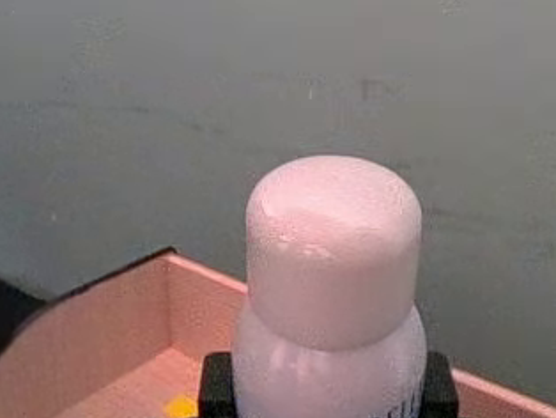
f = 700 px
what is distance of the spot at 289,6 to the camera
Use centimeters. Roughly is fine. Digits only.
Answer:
36
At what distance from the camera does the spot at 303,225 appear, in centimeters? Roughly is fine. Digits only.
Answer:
12
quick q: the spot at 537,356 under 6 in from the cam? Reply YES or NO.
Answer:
NO
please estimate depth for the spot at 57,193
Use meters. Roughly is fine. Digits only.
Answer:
0.54
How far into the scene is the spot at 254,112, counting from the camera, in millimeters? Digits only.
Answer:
396
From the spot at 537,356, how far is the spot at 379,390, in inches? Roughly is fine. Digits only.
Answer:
9
